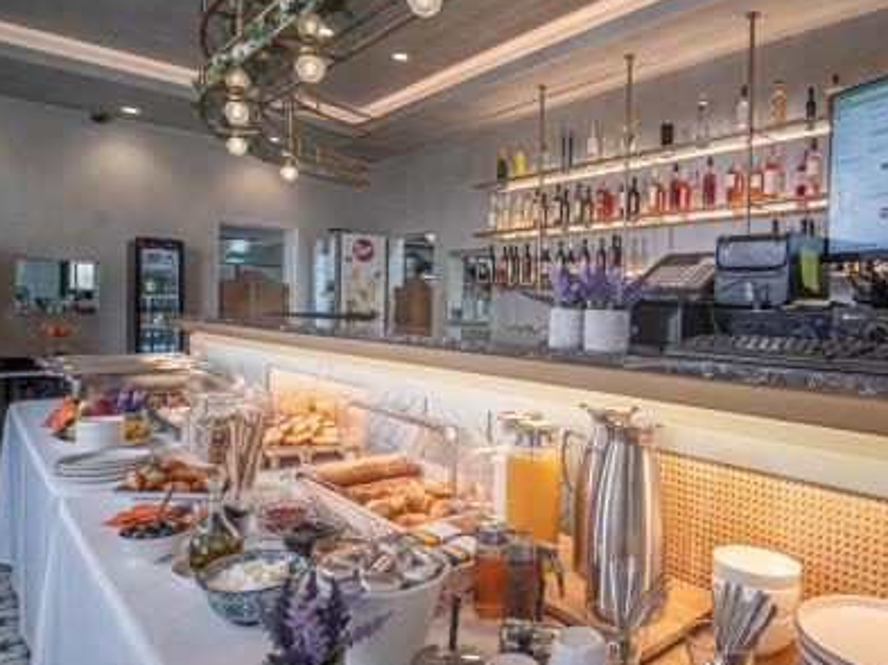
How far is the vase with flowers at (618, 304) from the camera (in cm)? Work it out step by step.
Opposite edges: (613, 267), (613, 353)
Physical span ≈ 17.7 cm
Apparent span = 353 - 267 = 86 px
Focal length ≈ 630 px
Depth = focal length * physical span / apparent span = 630 * 17.7 / 86 = 129.7 cm
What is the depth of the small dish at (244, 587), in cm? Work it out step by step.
Opposite edges: (199, 572), (296, 572)
Physical span ≈ 16.2 cm
Apparent span = 296 - 199 = 97 px
Depth = focal length * physical span / apparent span = 630 * 16.2 / 97 = 105.2 cm
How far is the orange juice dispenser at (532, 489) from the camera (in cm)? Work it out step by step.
Opposite edges: (537, 420), (535, 540)
Physical span ≈ 24.8 cm
Apparent span = sqrt((537 - 535)^2 + (540 - 420)^2) = 120 px
Depth = focal length * physical span / apparent span = 630 * 24.8 / 120 = 130.2 cm
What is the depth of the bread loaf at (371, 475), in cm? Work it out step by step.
Opposite edges: (317, 481), (416, 461)
Physical span ≈ 28.1 cm
Apparent span = sqrt((416 - 317)^2 + (481 - 461)^2) = 101 px
Depth = focal length * physical span / apparent span = 630 * 28.1 / 101 = 175.3 cm
